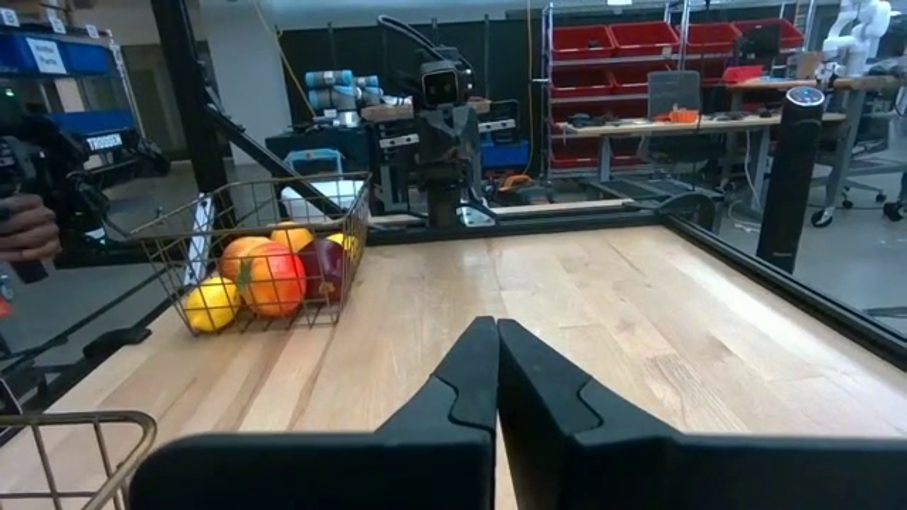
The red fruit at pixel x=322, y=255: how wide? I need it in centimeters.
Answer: roughly 4.3 centimetres
